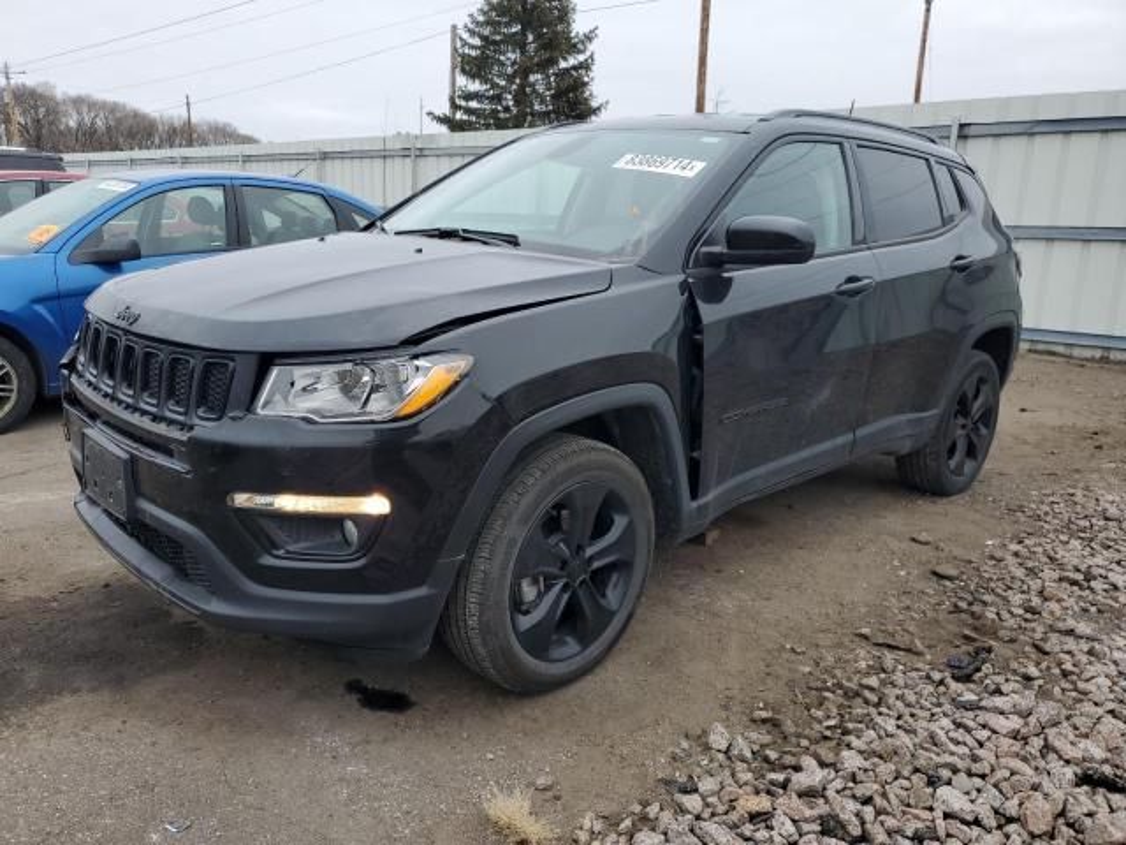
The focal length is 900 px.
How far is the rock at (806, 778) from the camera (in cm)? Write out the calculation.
Edges: (813, 758), (796, 795)
Real size ≈ 10.8 cm
Size in the image = √((813 − 796)² + (795 − 758)²) = 41 px
Distance from the camera = focal length × real size / size in the image = 900 × 10.8 / 41 = 237.1 cm
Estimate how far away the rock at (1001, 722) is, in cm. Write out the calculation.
Edges: (980, 719), (1023, 725)
Real size ≈ 12.9 cm
Size in the image = √((1023 − 980)² + (725 − 719)²) = 43 px
Distance from the camera = focal length × real size / size in the image = 900 × 12.9 / 43 = 270.0 cm
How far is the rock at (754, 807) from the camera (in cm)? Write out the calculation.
Edges: (736, 807), (772, 803)
Real size ≈ 9.2 cm
Size in the image = √((772 − 736)² + (807 − 803)²) = 36 px
Distance from the camera = focal length × real size / size in the image = 900 × 9.2 / 36 = 230.0 cm
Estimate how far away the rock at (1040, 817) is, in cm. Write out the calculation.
Edges: (1038, 793), (1038, 836)
Real size ≈ 11.0 cm
Size in the image = 836 − 793 = 43 px
Distance from the camera = focal length × real size / size in the image = 900 × 11.0 / 43 = 230.2 cm
